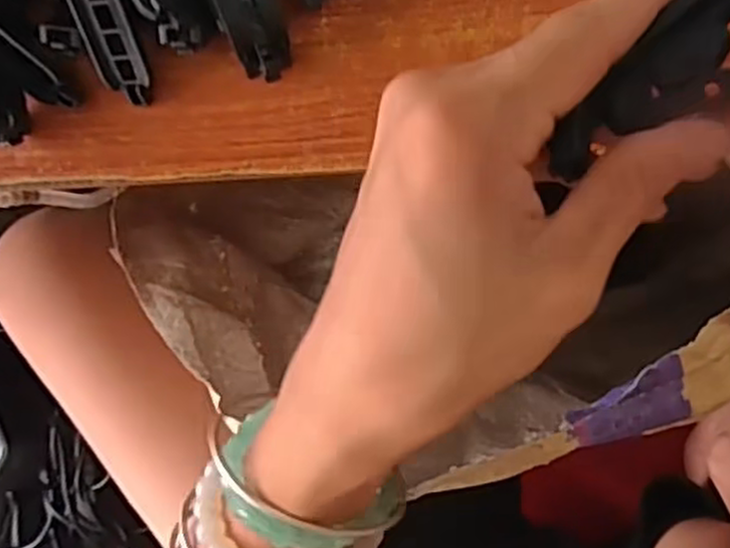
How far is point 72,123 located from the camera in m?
0.288

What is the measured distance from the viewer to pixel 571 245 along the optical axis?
15.7 cm

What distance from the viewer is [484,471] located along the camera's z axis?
0.312 m

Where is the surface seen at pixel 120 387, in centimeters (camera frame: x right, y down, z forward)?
(-12.9, 6.3, 43.7)

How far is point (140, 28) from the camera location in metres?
0.261

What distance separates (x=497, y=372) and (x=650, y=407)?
15.0 centimetres

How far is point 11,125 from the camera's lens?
0.935 feet

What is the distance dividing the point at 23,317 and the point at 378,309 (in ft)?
1.086

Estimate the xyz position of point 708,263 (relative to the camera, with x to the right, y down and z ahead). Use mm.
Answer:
(236, -7, 467)

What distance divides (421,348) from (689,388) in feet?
0.566

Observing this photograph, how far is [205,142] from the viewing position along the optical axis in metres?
0.277

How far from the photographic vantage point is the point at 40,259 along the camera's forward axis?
43.5 centimetres

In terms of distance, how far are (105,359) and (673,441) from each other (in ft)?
1.114

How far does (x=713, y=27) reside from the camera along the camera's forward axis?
15.9 cm

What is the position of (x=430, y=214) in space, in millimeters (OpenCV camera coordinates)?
(14, -12, 149)

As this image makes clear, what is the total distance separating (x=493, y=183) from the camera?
14.7 cm
